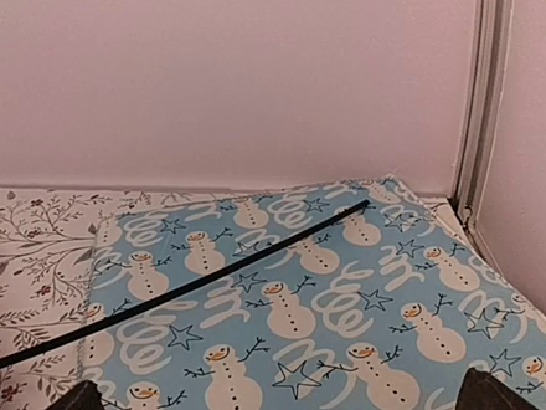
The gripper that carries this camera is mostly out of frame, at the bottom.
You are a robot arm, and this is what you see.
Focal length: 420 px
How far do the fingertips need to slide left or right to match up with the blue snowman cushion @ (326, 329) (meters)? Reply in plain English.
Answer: Probably 0.033 meters to the right.
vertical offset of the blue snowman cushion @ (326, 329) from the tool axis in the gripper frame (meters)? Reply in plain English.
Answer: Move 0.123 meters down.
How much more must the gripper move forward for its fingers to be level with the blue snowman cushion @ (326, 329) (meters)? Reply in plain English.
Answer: 0.155 meters.
